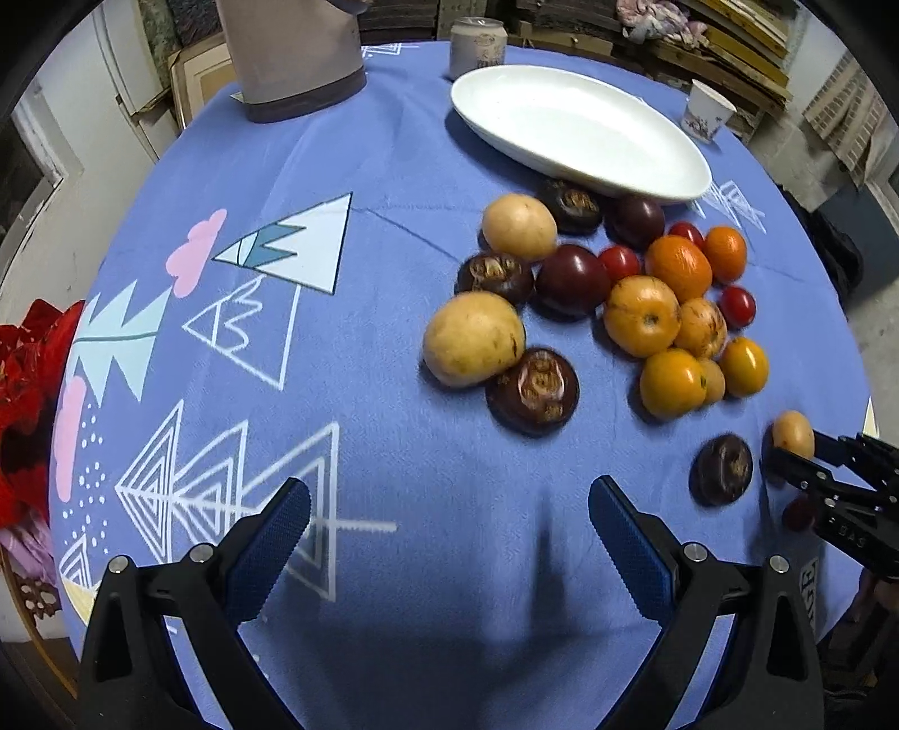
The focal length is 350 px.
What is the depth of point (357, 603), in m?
0.135
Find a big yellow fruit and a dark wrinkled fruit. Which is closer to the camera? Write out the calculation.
Big yellow fruit: pixel (672, 381), depth ~ 14.5 cm
Dark wrinkled fruit: pixel (504, 274), depth ~ 17.3 cm
Comparison: 14.5 < 17.3
Closer to the camera: big yellow fruit
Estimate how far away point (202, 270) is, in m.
0.197
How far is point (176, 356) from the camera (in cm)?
17.4
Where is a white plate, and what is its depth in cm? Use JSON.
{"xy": [569, 125], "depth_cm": 26.2}
